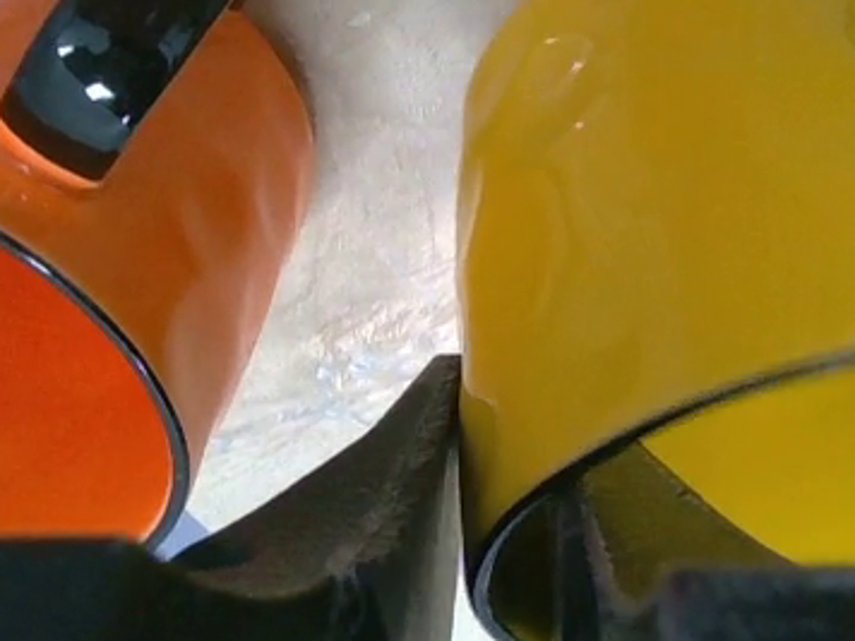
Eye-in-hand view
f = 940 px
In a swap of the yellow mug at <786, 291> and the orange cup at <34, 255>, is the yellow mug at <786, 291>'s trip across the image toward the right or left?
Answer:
left
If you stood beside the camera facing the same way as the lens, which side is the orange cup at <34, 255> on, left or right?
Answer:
left
